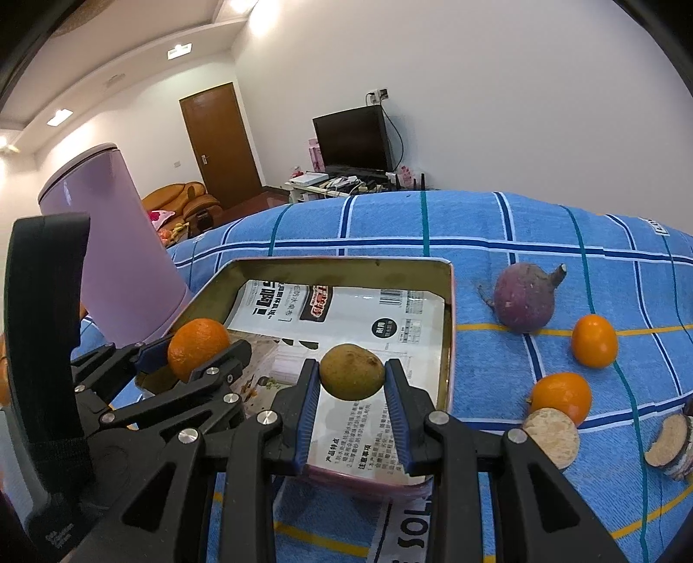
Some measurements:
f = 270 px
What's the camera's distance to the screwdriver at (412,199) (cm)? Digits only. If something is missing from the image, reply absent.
absent
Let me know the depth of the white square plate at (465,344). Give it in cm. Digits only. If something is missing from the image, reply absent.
absent
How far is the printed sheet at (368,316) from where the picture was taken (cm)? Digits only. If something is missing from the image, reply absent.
21.1
